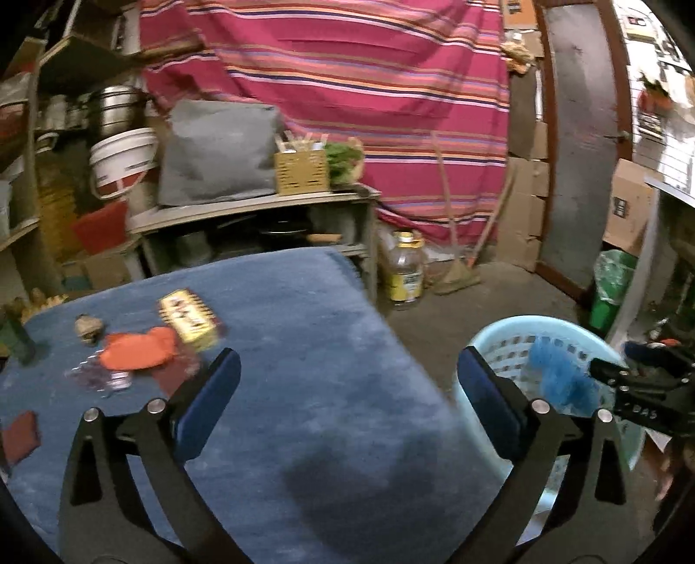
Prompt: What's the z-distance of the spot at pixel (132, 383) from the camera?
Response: Approx. 208 millimeters.

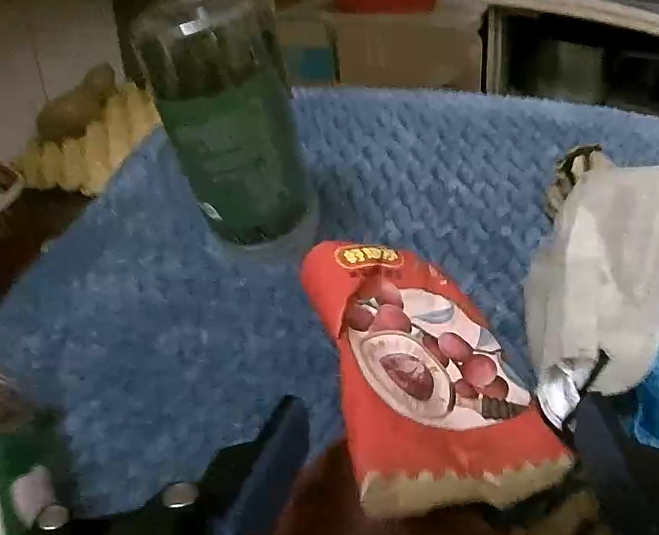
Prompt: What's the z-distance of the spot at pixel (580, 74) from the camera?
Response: Approx. 659 millimeters.

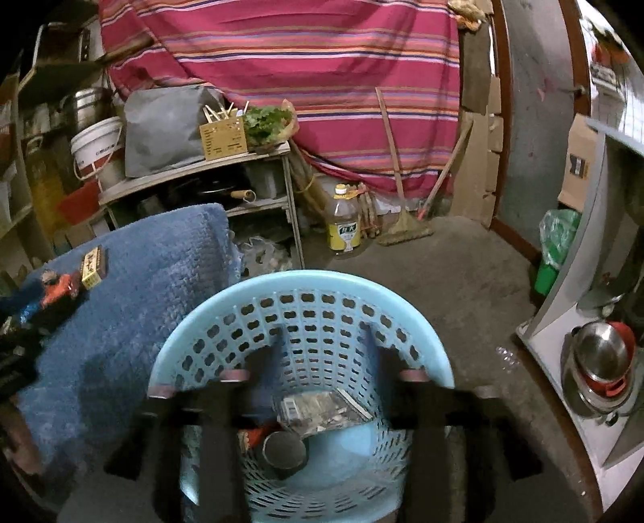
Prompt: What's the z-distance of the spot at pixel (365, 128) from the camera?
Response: Approx. 1106 millimeters.

